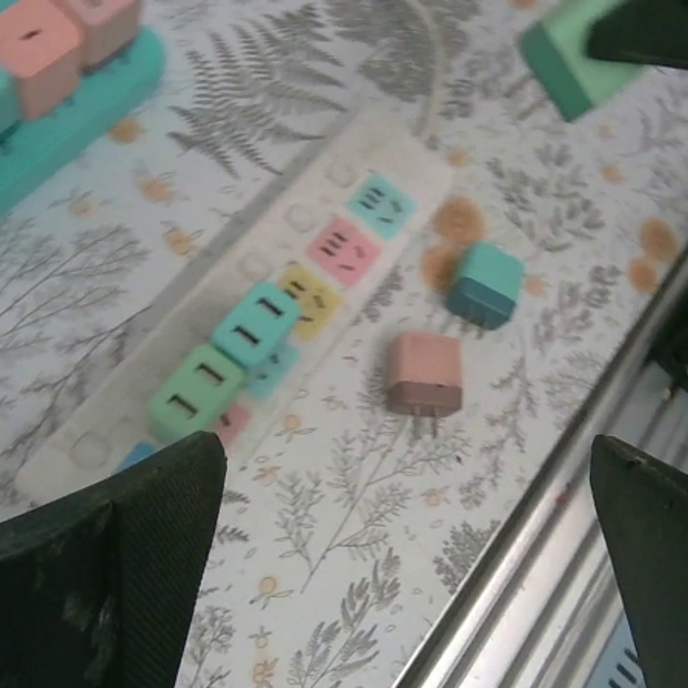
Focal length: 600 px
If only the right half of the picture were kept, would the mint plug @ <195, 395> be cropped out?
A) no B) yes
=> B)
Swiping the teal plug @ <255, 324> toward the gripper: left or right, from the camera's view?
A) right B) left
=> A)
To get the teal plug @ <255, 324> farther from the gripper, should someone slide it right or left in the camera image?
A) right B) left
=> B)
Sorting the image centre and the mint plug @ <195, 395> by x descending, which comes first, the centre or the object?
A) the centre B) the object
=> A)
